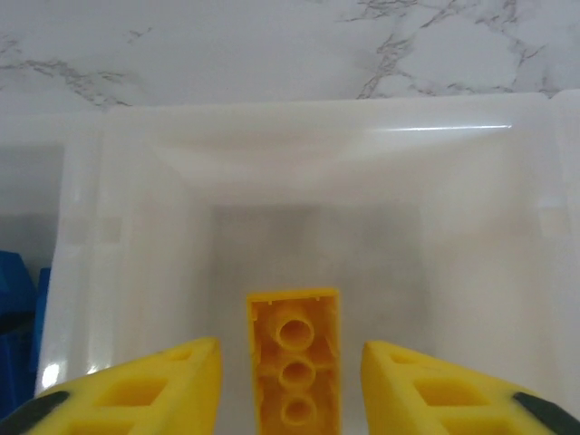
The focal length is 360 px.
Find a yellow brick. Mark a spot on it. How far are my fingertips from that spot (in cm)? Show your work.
Where the fingertips would meet: at (292, 358), depth ≈ 9.3 cm
Yellow brick: at (294, 399), depth ≈ 10.4 cm
Forward = object depth − fingertip depth = 10.4 − 9.3 = 1.1 cm
Right of the fingertips ≈ 0.1 cm
Down from the fingertips ≈ 1.7 cm
Distance = √(forward² + right² + down²) = √(1.1² + 0.1² + 1.7²) = 2.0 cm
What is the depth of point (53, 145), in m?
0.19
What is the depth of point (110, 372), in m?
0.07
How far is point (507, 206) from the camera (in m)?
0.10
